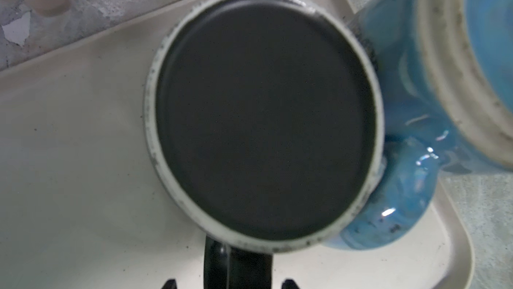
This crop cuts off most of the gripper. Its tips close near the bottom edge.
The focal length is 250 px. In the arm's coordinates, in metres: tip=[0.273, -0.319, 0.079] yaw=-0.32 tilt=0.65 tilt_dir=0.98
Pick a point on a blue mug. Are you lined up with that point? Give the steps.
Blue mug: pixel (470, 33)
Going straight down, the gripper lands at: (229, 288)
Gap right in the image ≈ 0.070 m
Gap up in the image ≈ 0.081 m
Image right, in the arm's axes = (cos(yaw), sin(yaw)) = (cos(-0.32), sin(-0.32)) = (0.949, -0.315)
Image up, in the arm's axes = (-sin(yaw), cos(yaw)) = (0.315, 0.949)
Move = gap right * image right + gap up * image up = 0.070 * (0.949, -0.315) + 0.081 * (0.315, 0.949) = (0.092, 0.055) m
New position = tip + move = (0.273, -0.319) + (0.092, 0.055) = (0.365, -0.264) m
Distance to move = sqrt(0.092^2 + 0.055^2) = 0.107 m
Lined up (within 0.02 m)? 0.107 >= 0.02, so no
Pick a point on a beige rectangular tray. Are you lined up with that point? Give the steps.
Beige rectangular tray: pixel (40, 236)
Going straight down, the gripper lands at: (229, 288)
Gap right in the image ≈ -0.099 m
Gap up in the image ≈ 0.010 m
Image right, in the arm's axes = (cos(yaw), sin(yaw)) = (cos(-0.32), sin(-0.32)) = (0.949, -0.315)
Image up, in the arm's axes = (-sin(yaw), cos(yaw)) = (0.315, 0.949)
Move = gap right * image right + gap up * image up = -0.099 * (0.949, -0.315) + 0.010 * (0.315, 0.949) = (-0.091, 0.041) m
New position = tip + move = (0.273, -0.319) + (-0.091, 0.041) = (0.182, -0.278) m
Distance to move = sqrt((-0.091)^2 + 0.041^2) = 0.100 m
Lined up (within 0.02 m)? 0.100 >= 0.02, so no
